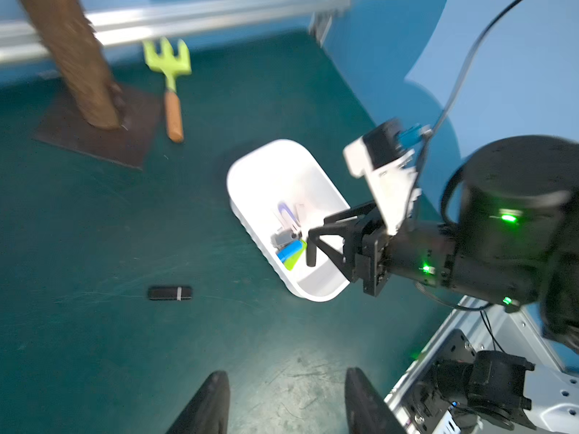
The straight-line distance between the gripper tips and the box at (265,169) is 0.380 m.
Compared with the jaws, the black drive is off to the left.
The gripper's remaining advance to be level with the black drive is 0.202 m.
